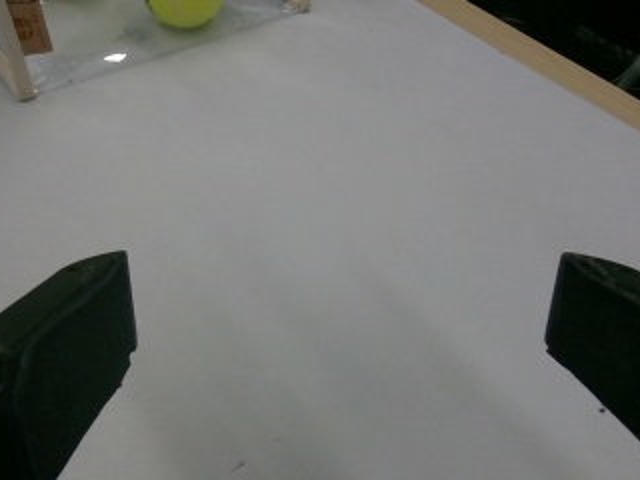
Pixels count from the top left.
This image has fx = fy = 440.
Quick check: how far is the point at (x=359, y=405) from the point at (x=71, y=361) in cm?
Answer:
15.1 cm
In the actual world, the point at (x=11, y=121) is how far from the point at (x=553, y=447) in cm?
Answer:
34.7 cm
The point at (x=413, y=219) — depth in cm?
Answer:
26.4 cm
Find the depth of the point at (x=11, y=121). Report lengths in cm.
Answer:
26.2 cm
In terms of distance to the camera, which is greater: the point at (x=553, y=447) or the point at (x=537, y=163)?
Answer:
the point at (x=537, y=163)
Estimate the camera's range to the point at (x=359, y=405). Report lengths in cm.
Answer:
19.4 cm
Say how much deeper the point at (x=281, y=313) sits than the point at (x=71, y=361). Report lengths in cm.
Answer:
15.0 cm
